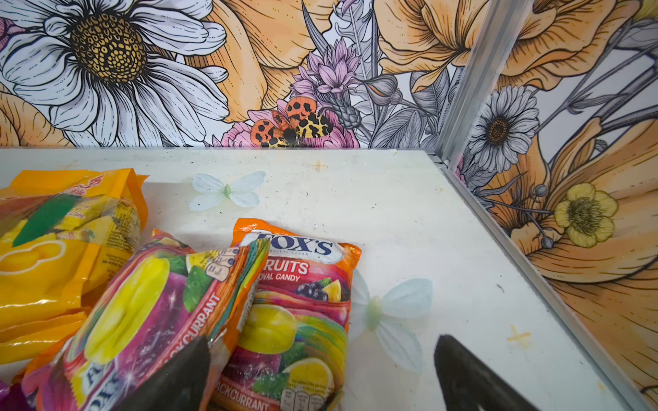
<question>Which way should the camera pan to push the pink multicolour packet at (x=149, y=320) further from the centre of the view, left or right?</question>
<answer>Right.</answer>
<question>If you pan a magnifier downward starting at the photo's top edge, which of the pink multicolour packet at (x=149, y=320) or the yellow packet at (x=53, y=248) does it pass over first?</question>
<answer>The yellow packet.</answer>
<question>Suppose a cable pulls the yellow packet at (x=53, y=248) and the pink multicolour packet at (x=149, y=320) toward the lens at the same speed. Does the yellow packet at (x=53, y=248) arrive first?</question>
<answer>No.</answer>
